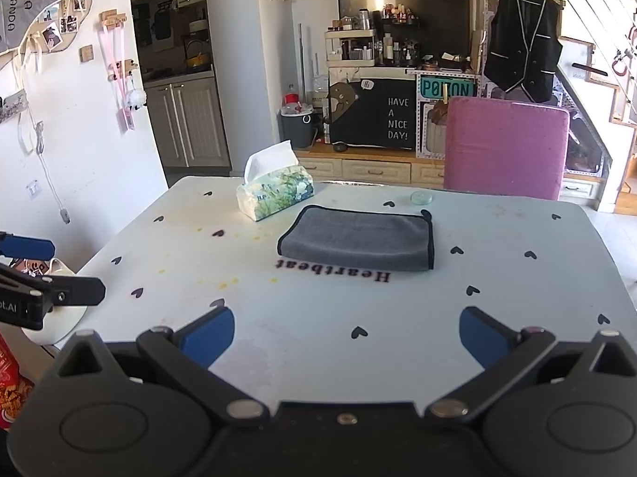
The tissue box width? about 3.7 inches
Determine the length of the tissue box. about 7.6 inches
What's the depth of the tissue box in this frame? about 32.3 inches
what is distance of the grey towel to the camera about 28.3 inches
